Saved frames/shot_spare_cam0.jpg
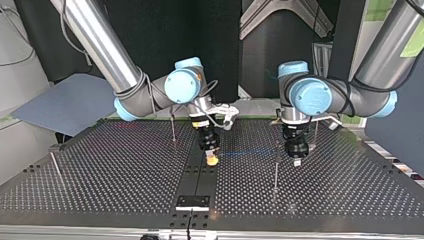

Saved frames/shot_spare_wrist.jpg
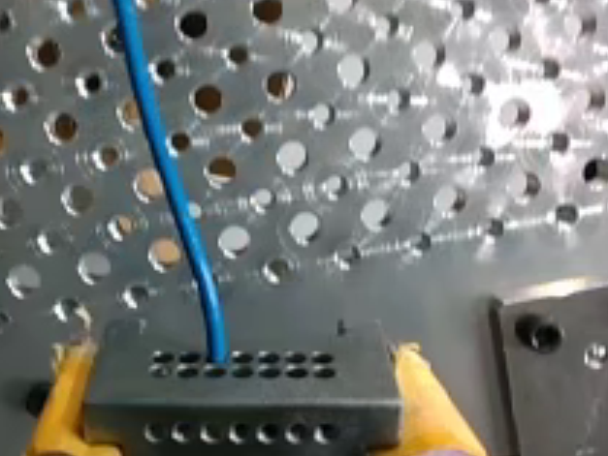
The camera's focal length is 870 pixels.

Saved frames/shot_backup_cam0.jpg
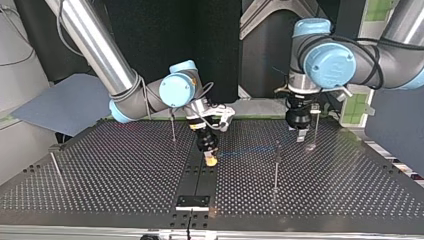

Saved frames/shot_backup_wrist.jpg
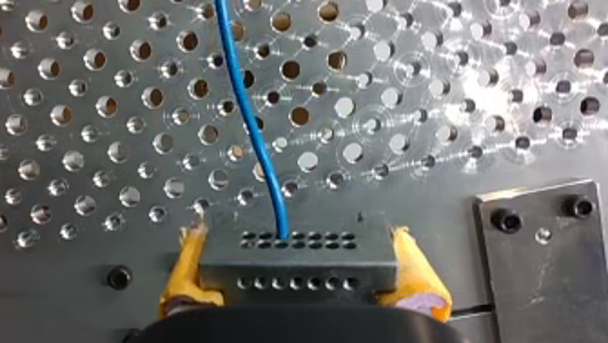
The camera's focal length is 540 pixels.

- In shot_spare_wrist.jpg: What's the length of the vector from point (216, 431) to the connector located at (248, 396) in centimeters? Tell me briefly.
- About 0.6 centimeters, straight-line.
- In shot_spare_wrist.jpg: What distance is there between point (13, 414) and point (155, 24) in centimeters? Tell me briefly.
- The distance is about 11.6 centimeters.
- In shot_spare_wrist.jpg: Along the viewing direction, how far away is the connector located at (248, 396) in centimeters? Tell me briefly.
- The depth is 10.7 centimeters.
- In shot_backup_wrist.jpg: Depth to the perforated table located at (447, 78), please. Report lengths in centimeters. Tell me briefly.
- Approximately 23.3 centimeters.
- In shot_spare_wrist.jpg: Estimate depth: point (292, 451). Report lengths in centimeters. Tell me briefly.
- It's about 10.8 centimeters away.
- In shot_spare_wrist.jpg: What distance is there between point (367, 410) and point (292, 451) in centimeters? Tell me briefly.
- The distance is about 1.1 centimeters.
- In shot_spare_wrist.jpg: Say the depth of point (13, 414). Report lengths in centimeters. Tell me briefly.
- Looks like 24.3 centimeters.
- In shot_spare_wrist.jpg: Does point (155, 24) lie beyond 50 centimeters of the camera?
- no
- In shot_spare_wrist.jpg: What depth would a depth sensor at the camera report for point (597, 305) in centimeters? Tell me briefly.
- About 24.9 centimeters from the camera.
